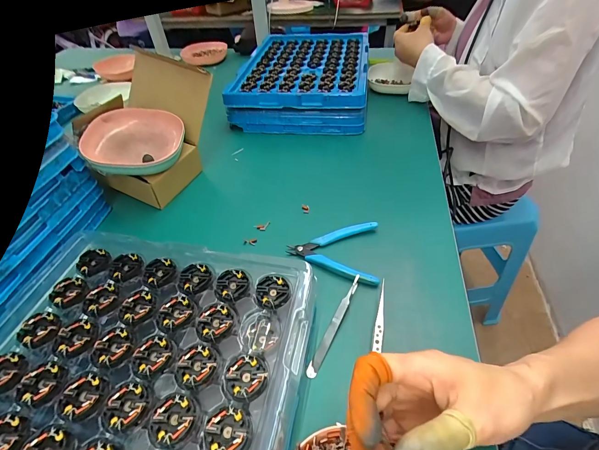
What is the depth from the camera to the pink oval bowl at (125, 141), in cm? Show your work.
Edge pixels: (78, 141), (183, 141)
Real size parallel to the image plane ≈ 16.2 cm
Apparent size = 183 - 78 = 105 px
Focal length ≈ 310 px
Depth = focal length × real size / apparent size = 310 × 16.2 / 105 = 47.8 cm
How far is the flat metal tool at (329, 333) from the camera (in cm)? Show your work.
Edge pixels: (358, 274), (308, 378)
Real size parallel to the image plane ≈ 12.0 cm
Apparent size = √((358 - 308)² + (378 - 274)²) = 115 px
Depth = focal length × real size / apparent size = 310 × 12.0 / 115 = 32.3 cm
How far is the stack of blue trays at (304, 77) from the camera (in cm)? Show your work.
Edge pixels: (222, 92), (367, 91)
Real size parallel to the image plane ≈ 33.9 cm
Apparent size = √((367 - 222)² + (92 - 91)²) = 145 px
Depth = focal length × real size / apparent size = 310 × 33.9 / 145 = 72.5 cm
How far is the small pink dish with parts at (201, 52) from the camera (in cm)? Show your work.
Edge pixels: (180, 55), (227, 52)
Real size parallel to the image plane ≈ 15.2 cm
Apparent size = √((227 - 180)² + (55 - 52)²) = 47 px
Depth = focal length × real size / apparent size = 310 × 15.2 / 47 = 100.3 cm
